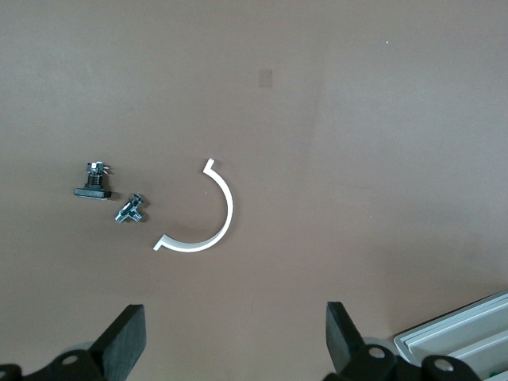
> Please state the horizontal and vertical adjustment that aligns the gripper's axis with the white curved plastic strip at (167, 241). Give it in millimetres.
Left by 154 millimetres; down by 60 millimetres
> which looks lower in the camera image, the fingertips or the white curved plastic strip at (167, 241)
The fingertips
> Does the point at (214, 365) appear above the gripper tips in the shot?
No
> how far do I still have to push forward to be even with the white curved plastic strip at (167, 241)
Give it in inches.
15.5 inches
